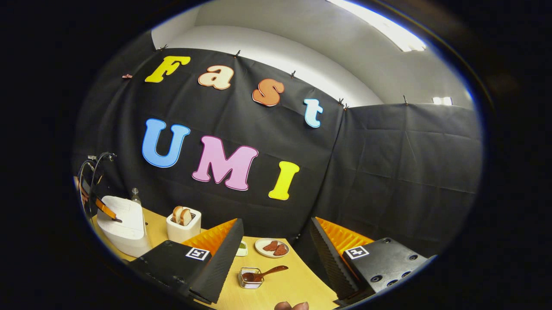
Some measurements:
When you look at this picture and think about how far things are from the camera, which would you say is nearer, point (316,118) or point (188,137)? point (188,137)
Compute the depth difference, point (325,147) minus point (238,201). Answer in centimetres. 28.9 cm
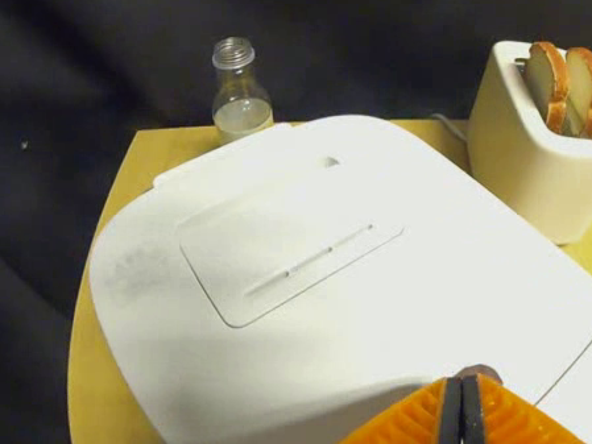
When you look at this picture and think about how far things are from the camera, which would you say is nearer, the small bottle near (240,90) or the toaster near (547,144)? the toaster
Compute the depth difference, point (459,30) minus point (506,166). Answer in centimetres. 11.1 cm
